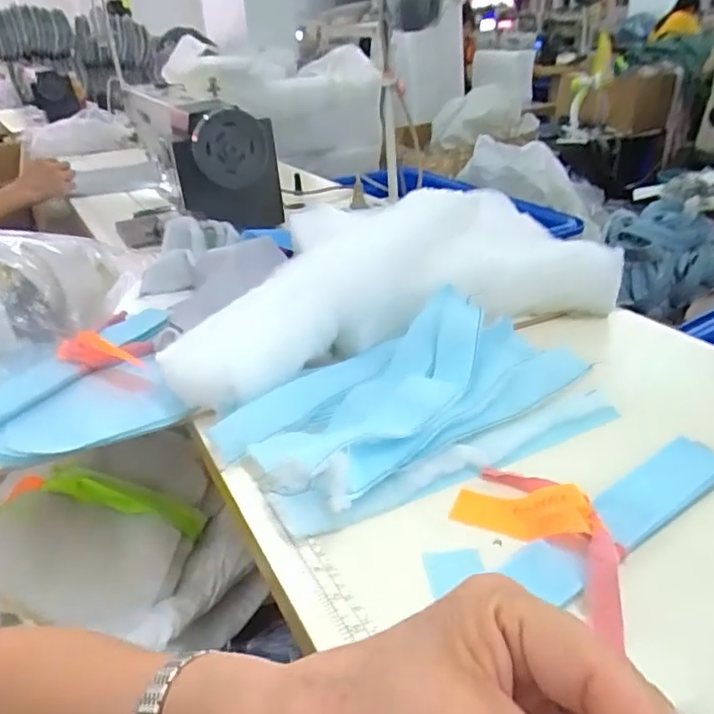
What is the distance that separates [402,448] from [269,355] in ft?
0.566

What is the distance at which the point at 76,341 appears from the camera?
617mm

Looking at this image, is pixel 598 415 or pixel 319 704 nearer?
pixel 319 704

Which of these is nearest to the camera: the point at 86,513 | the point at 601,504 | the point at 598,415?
the point at 601,504

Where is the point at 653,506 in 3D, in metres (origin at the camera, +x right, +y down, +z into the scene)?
(0.209, 0.105, 0.410)

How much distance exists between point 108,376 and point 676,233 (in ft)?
4.303

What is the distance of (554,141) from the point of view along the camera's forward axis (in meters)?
2.615

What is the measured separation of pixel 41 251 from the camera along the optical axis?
648mm

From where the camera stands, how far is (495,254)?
658mm

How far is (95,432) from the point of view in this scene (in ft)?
1.712

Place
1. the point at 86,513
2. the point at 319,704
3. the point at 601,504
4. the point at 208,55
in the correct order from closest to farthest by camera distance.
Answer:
the point at 319,704 → the point at 601,504 → the point at 86,513 → the point at 208,55

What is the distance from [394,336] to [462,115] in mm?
1518

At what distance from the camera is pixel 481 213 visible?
67.3 cm

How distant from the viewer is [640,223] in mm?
1458

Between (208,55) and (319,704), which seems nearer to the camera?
(319,704)

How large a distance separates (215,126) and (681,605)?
831mm

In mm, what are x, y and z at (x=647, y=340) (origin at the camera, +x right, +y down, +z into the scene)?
(327, -19, 655)

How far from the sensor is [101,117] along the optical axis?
2.095 metres

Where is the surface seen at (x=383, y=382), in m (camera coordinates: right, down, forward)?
(0.025, 0.024, 0.551)

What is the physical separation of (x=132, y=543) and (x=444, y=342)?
40.8 centimetres

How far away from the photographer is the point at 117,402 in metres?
0.569

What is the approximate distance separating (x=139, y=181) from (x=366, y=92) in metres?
0.840
